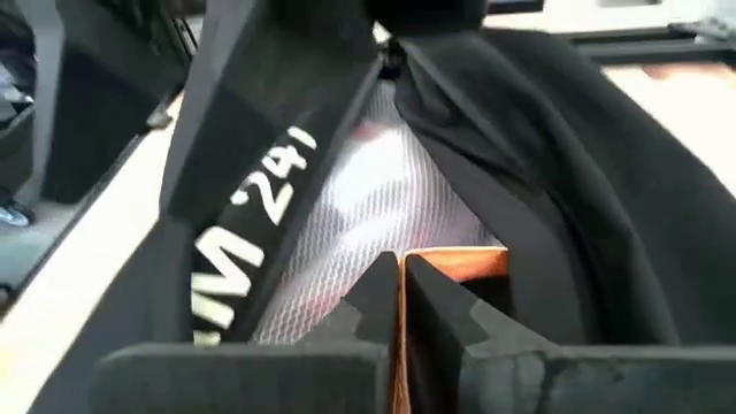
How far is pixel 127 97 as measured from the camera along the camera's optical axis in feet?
0.428

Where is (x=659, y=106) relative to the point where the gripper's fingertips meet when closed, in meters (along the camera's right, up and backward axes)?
(0.324, 0.136, -0.315)

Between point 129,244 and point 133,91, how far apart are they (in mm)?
286

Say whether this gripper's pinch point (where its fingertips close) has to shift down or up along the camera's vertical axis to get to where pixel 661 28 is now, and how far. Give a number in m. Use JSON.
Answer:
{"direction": "up", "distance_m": 0.274}

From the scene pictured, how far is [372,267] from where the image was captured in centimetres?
9.2

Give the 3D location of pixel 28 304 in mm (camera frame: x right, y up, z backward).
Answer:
(-298, -84, -322)

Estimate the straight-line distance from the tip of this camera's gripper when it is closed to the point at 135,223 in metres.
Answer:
0.371

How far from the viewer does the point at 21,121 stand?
56.55 inches

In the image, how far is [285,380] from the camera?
0.034 m

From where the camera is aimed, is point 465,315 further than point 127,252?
No

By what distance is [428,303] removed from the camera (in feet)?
0.248

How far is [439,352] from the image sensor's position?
2.74 inches

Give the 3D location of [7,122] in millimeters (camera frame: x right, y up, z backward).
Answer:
(-1398, 331, -1426)

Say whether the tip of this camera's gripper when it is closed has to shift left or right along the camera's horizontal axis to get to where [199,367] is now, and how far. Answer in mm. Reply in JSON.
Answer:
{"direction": "left", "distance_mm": 26}

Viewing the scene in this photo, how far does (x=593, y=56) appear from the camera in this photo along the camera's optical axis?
0.495 metres

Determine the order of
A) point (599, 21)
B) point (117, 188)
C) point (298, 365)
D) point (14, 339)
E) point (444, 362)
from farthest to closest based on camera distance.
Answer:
point (599, 21), point (117, 188), point (14, 339), point (444, 362), point (298, 365)

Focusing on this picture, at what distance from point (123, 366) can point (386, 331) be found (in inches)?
1.54

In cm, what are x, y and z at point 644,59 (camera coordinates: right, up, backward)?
(36.5, 19.7, -48.8)

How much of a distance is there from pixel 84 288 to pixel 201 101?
0.327 metres

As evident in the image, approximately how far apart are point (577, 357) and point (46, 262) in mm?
461

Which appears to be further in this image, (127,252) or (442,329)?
(127,252)

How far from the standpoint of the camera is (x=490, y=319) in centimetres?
6.6

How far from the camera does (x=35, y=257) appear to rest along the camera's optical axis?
13.82 inches

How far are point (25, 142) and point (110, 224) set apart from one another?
1560 millimetres

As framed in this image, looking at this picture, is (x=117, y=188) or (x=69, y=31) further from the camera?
(x=117, y=188)

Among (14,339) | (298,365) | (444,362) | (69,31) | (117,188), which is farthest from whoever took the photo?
(117,188)
